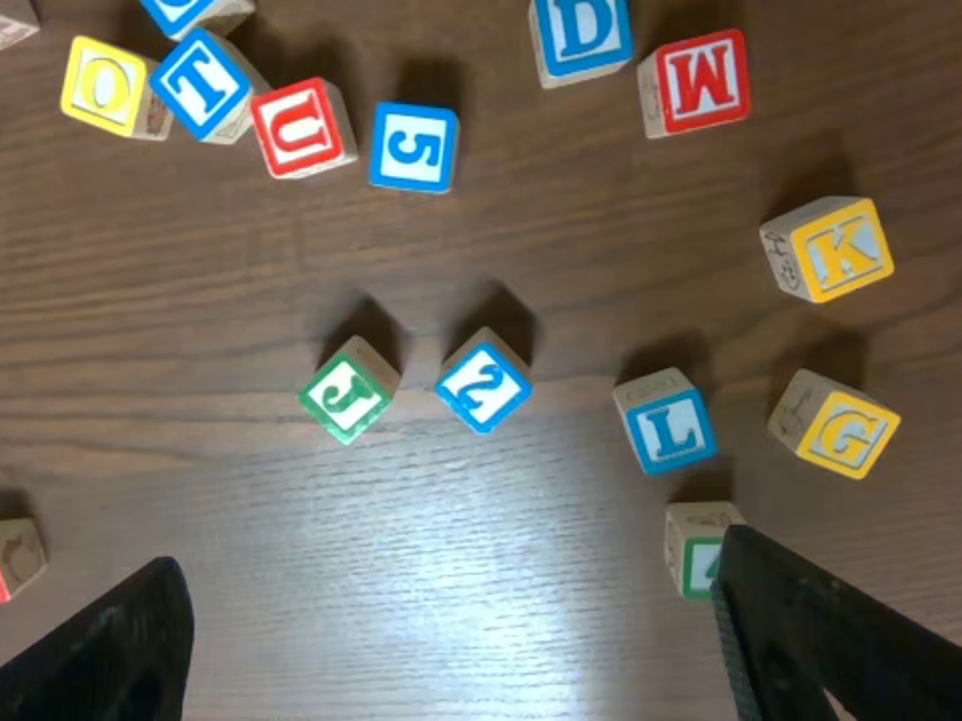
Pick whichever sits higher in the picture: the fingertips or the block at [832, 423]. The block at [832, 423].
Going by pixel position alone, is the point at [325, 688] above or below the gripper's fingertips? Below.
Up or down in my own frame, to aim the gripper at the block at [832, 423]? Down.
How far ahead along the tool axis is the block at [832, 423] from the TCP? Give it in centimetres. Roughly 15.0 cm.
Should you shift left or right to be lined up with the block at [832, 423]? Right.
